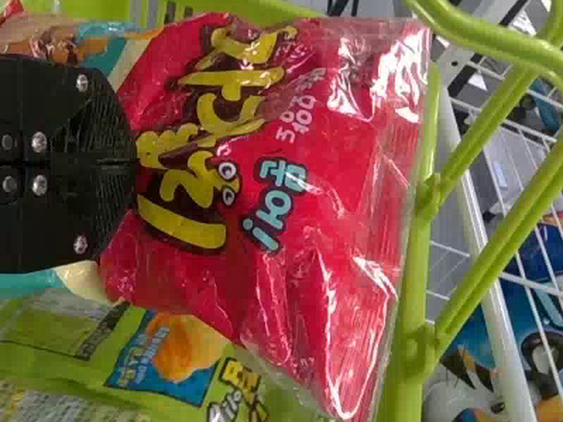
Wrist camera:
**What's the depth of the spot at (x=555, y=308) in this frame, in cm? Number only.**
40.7

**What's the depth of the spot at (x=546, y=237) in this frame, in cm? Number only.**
43.1

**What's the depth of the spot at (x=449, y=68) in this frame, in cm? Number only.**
40.4

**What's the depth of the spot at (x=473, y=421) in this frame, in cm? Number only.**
42.2

